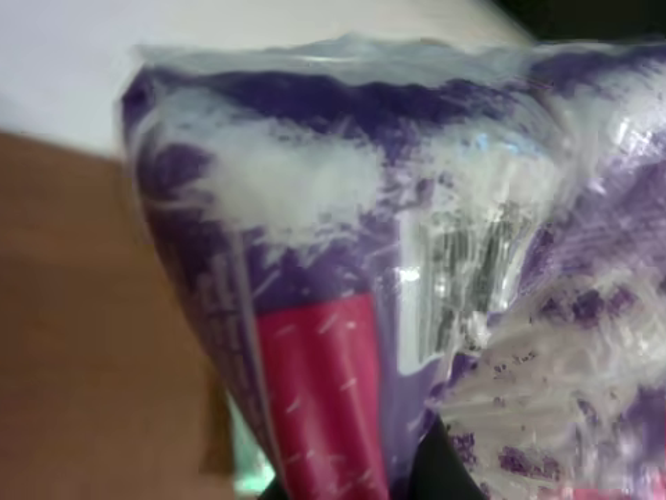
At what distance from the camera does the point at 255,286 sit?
0.061m

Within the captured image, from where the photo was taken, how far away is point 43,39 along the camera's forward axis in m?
0.441

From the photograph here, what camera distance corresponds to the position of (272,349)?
2.42 inches

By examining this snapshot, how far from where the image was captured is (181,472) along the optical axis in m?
0.461

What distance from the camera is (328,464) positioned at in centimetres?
6.3

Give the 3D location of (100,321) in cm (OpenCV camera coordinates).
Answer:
(-23.8, 7.4, 48.8)

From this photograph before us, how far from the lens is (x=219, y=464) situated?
48.6 cm

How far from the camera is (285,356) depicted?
6.1cm

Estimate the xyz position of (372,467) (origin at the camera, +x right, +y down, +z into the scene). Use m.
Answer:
(0.006, 0.030, 0.062)

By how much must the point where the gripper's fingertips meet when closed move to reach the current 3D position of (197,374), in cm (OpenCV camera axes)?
(-15.8, 10.5, 42.4)

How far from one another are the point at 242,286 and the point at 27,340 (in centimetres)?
47.4

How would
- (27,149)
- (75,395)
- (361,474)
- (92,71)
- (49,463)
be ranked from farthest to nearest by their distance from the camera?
(27,149)
(92,71)
(75,395)
(49,463)
(361,474)

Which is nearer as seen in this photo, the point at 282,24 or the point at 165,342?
the point at 282,24

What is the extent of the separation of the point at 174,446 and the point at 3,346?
0.179 m

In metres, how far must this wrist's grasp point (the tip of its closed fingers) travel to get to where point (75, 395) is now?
0.441

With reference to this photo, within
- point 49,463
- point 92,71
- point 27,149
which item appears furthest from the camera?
point 27,149

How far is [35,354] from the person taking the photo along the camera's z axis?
17.38 inches

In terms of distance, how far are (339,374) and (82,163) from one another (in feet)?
1.939

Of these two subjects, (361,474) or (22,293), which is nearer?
(361,474)

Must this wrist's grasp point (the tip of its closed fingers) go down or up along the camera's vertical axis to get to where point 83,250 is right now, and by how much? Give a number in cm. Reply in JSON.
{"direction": "up", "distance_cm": 3.3}

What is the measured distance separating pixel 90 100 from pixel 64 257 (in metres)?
0.169

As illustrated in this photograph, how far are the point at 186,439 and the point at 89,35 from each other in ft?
1.329

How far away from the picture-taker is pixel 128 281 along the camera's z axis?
524 mm

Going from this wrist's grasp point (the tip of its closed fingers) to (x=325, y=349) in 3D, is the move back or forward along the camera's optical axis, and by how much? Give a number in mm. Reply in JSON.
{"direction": "back", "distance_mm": 33}

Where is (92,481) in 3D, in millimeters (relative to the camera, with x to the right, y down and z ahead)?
(-212, 205, 419)

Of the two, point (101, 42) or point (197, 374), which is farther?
point (197, 374)

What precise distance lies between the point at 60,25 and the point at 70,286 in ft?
0.814
